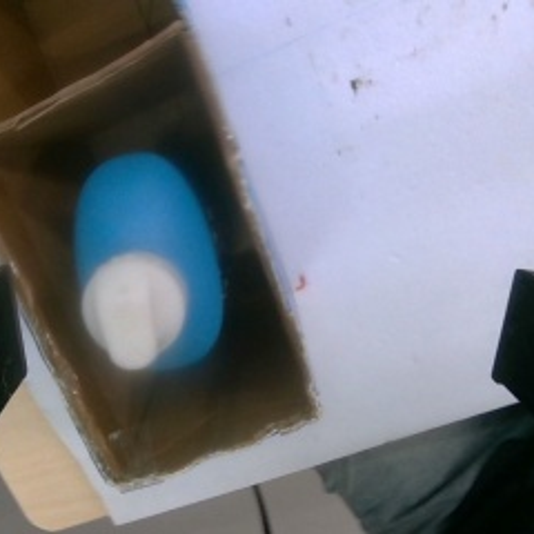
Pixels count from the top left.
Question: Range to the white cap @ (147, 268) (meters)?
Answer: Somewhere near 0.150 m.

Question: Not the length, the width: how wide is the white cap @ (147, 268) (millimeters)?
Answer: About 33 mm.

